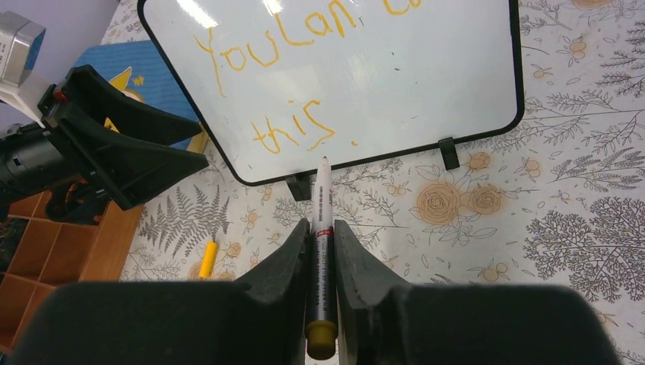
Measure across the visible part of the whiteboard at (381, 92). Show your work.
Actual size ≈ 31.0 cm
Opposite edges: (184, 92), (522, 92)
Apparent size = 522 − 184 = 338 px
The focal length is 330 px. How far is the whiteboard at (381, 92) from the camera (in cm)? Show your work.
Depth = focal length × actual size ÷ apparent size = 330 × 31.0 ÷ 338 = 30.3 cm
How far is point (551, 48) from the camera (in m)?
0.324
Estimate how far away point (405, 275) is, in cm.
30.8
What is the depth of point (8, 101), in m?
0.244
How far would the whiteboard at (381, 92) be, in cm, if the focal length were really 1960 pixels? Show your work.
Depth = focal length × actual size ÷ apparent size = 1960 × 31.0 ÷ 338 = 179.8 cm
